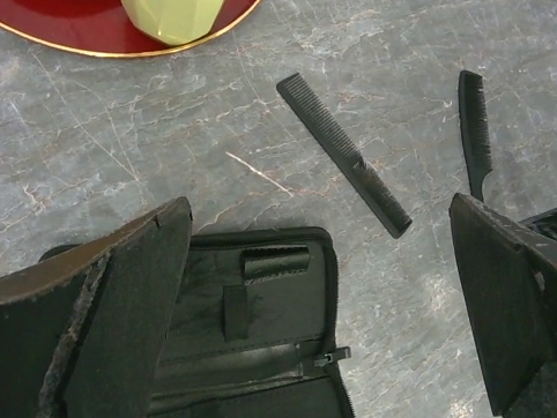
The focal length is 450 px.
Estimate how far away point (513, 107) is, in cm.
52.3
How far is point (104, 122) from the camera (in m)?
0.359
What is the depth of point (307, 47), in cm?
44.3
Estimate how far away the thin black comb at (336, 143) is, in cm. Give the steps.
Actual size ≈ 18.3 cm
Edge pixels: (285, 78), (405, 230)
Size in pixels = sqrt((405 - 285)^2 + (230 - 78)^2) = 194 px
Depth = focal length * actual size / size in pixels = 450 * 18.3 / 194 = 42.4 cm
